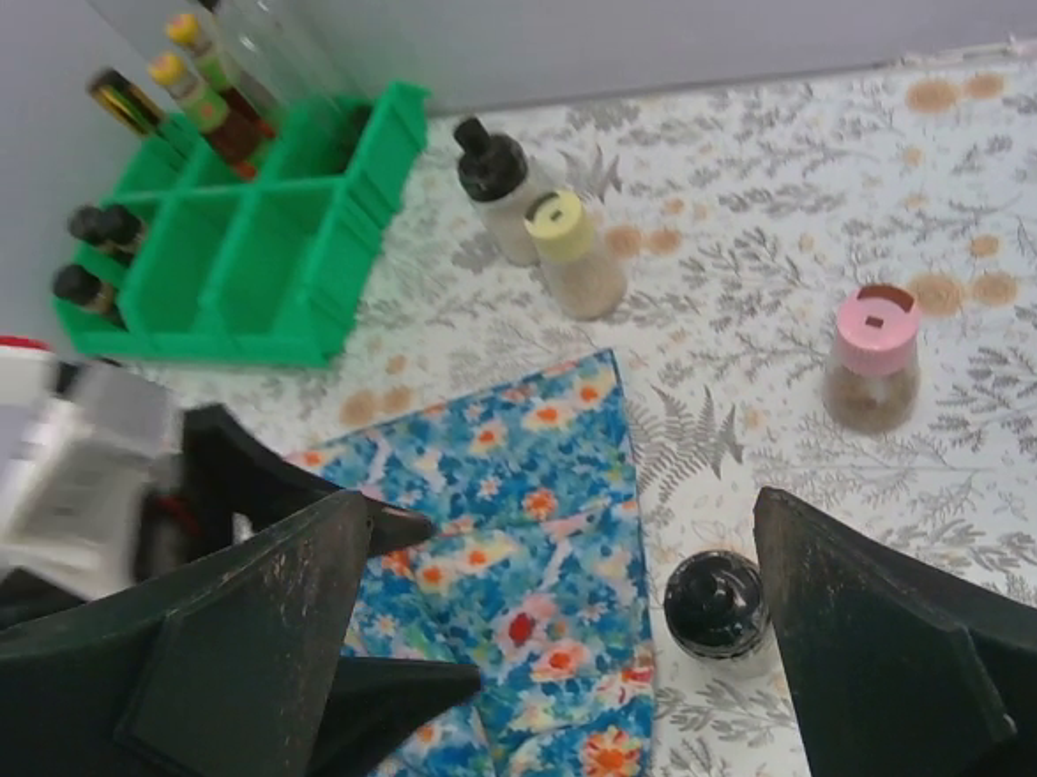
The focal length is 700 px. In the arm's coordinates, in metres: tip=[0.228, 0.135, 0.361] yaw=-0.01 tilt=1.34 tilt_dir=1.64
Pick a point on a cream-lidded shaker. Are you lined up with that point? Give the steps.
Cream-lidded shaker: pixel (587, 281)
Spot straight below the gripper: (720, 651)
Error right in the picture ≈ -0.088 m
Error up in the picture ≈ 0.298 m
Picture right, in the arm's axes = (cos(yaw), sin(yaw)) = (cos(-0.01), sin(-0.01)) = (1.000, -0.010)
Picture up, in the arm's axes = (-sin(yaw), cos(yaw)) = (0.010, 1.000)
Move = error right × picture right + error up × picture up = -0.088 × (1.000, -0.010) + 0.298 × (0.010, 1.000) = (-0.085, 0.299) m
Target = tip + move = (0.228, 0.135) + (-0.085, 0.299) = (0.143, 0.434) m
Length of the move = √((-0.085)² + 0.299²) = 0.311 m
Lined up (within 0.02 m)? 0.311 ≥ 0.02, so no
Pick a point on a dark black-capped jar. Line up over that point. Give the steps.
Dark black-capped jar: pixel (716, 611)
Spot straight below the gripper: (720, 651)
Error right in the picture ≈ 0.002 m
Error up in the picture ≈ 0.018 m
Picture right, in the arm's axes = (cos(yaw), sin(yaw)) = (cos(-0.01), sin(-0.01)) = (1.000, -0.010)
Picture up, in the arm's axes = (-sin(yaw), cos(yaw)) = (0.010, 1.000)
Move = error right × picture right + error up × picture up = 0.002 × (1.000, -0.010) + 0.018 × (0.010, 1.000) = (0.002, 0.018) m
Target = tip + move = (0.228, 0.135) + (0.002, 0.018) = (0.230, 0.153) m
Length of the move = √(0.002² + 0.018²) = 0.018 m
Lined up already (within 0.02 m)? 0.018 < 0.02, so yes
